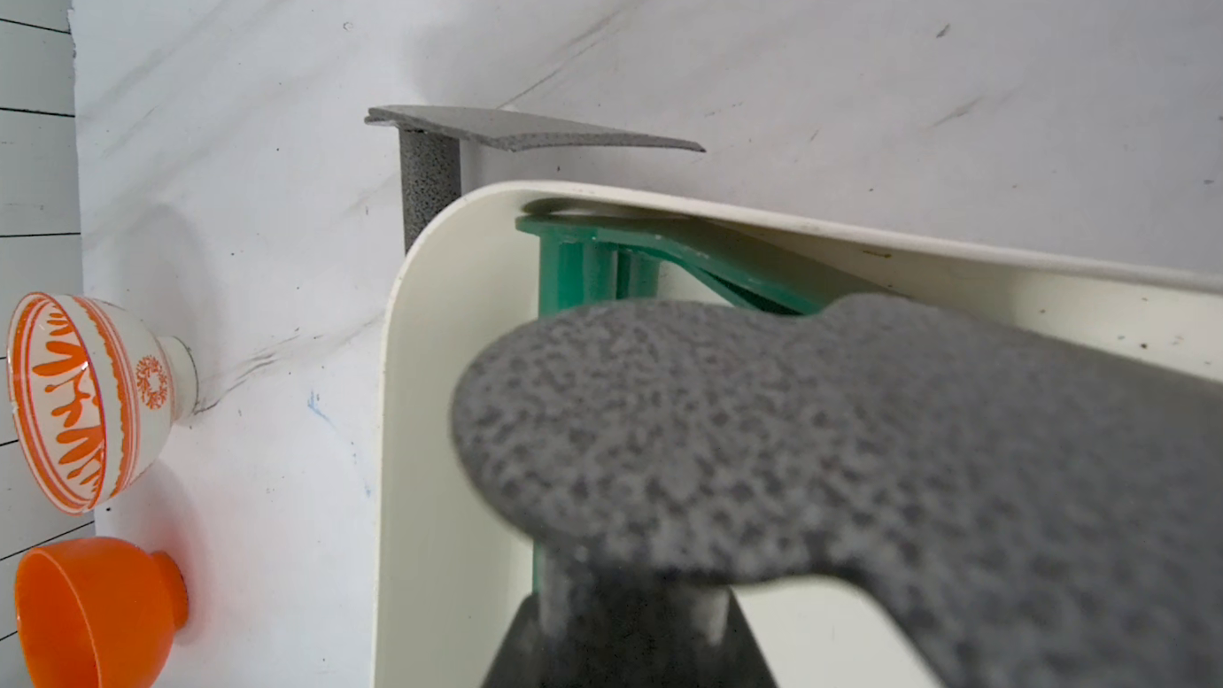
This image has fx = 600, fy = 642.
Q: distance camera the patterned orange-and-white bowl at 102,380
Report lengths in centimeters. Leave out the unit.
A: 29.9
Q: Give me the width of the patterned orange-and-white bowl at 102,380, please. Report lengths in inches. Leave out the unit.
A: 4.1
